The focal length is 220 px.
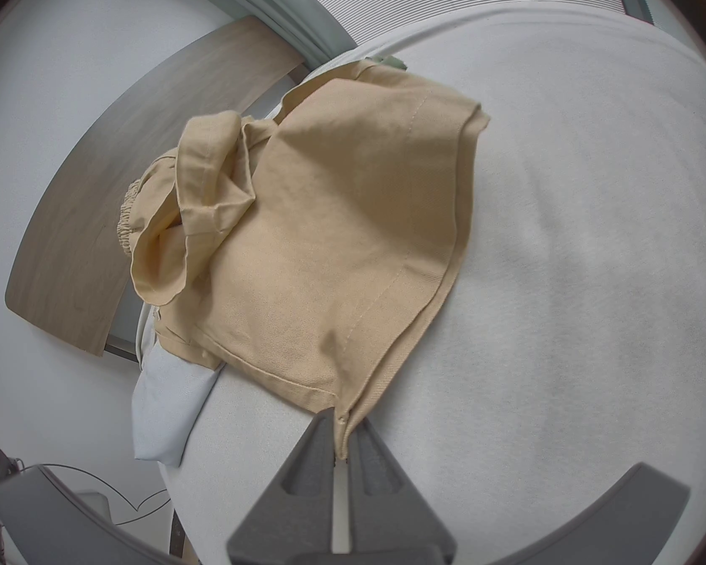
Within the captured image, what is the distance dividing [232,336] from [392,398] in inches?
3.48

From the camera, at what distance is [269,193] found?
0.410 feet

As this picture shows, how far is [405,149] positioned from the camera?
7.9 centimetres

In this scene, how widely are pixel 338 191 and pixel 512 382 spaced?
0.109 meters

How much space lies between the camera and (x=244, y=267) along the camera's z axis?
0.367 feet

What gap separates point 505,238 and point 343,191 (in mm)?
77

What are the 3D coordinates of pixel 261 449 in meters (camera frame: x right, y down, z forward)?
(-0.051, 0.093, 0.095)

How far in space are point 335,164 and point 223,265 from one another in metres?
0.086

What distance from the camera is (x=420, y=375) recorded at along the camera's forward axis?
75 mm

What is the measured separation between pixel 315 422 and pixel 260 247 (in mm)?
93

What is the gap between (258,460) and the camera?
92 millimetres

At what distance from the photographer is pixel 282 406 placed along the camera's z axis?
0.336 feet

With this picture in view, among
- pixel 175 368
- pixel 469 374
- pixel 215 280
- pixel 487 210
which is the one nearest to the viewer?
pixel 469 374

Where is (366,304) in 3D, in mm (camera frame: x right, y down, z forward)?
(5, 9, 87)

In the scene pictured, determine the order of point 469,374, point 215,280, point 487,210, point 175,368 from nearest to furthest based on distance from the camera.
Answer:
point 469,374 < point 487,210 < point 215,280 < point 175,368

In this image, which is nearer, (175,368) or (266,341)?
(266,341)

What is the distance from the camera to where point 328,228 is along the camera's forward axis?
107 mm

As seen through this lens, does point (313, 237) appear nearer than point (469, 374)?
No

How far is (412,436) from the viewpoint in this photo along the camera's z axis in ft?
0.217

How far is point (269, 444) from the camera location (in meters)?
0.094

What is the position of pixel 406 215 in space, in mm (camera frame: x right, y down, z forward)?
(23, -28, 89)

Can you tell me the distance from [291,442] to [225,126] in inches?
7.85
